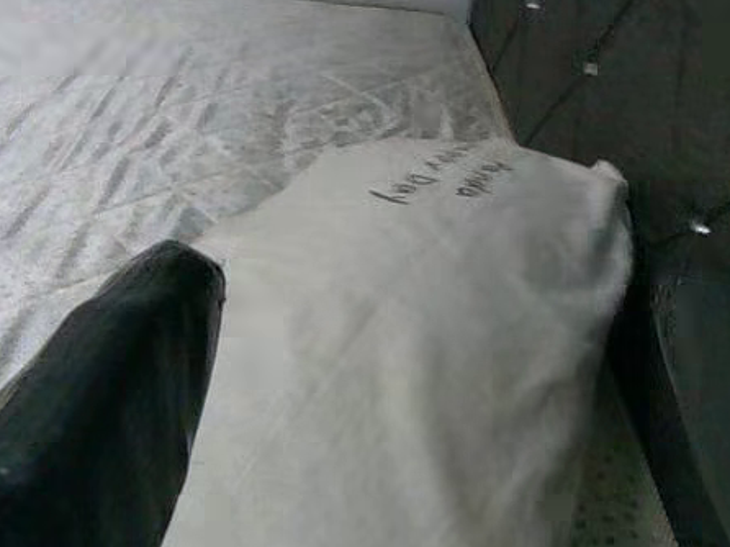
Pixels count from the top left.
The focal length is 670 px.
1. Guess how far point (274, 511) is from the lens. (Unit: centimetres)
29.5
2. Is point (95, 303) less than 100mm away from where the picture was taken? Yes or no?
yes
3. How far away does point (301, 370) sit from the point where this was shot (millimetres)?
349
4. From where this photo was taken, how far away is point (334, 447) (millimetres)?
318
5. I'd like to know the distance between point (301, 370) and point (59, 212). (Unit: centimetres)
46.8
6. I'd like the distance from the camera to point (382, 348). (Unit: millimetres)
363
